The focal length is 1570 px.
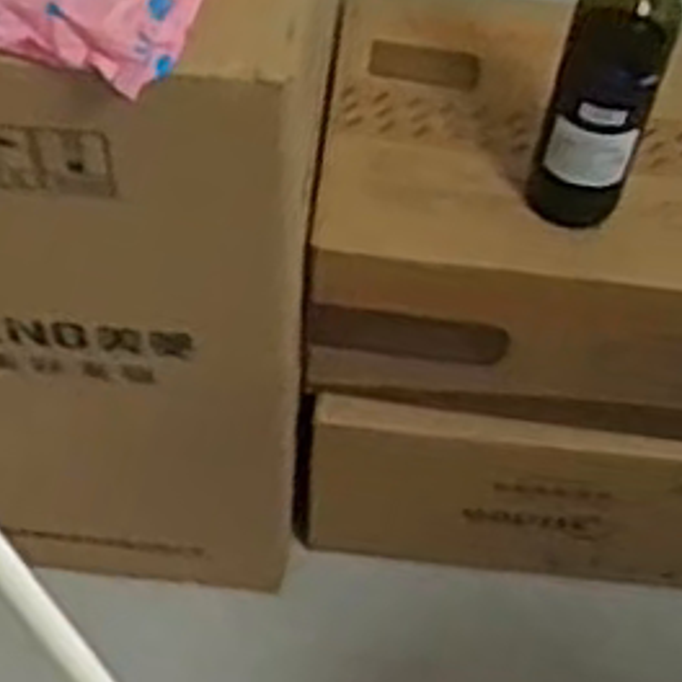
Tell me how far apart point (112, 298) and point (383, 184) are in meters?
0.24

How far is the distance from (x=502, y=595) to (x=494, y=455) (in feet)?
0.73

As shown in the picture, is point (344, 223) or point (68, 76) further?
point (344, 223)

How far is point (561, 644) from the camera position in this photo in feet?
5.23

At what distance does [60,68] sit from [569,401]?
0.62 m

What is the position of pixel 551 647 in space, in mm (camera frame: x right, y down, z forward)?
(211, 309, 1600)

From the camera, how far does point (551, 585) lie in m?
1.63

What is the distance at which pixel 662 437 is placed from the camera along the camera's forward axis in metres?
1.43

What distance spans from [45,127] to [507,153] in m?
0.47

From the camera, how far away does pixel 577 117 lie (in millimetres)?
1158

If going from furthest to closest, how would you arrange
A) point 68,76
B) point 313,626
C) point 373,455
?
point 313,626
point 373,455
point 68,76

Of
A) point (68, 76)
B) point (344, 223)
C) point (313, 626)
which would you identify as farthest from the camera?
point (313, 626)

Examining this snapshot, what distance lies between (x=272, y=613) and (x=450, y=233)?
24.58 inches

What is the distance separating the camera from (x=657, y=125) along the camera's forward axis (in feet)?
4.32

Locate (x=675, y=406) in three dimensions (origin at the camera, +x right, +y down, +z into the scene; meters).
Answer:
(0.281, 0.056, 1.363)

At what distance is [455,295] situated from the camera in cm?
128.6

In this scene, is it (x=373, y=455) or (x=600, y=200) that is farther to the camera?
(x=373, y=455)

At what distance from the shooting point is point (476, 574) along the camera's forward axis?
1671mm

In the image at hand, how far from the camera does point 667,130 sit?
1.31 m

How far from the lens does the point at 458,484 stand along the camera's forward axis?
5.014 ft

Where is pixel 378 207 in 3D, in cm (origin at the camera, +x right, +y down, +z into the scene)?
(2.9, -10.6, 127.9)

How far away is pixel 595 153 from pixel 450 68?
0.724 ft

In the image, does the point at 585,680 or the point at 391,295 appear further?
the point at 585,680
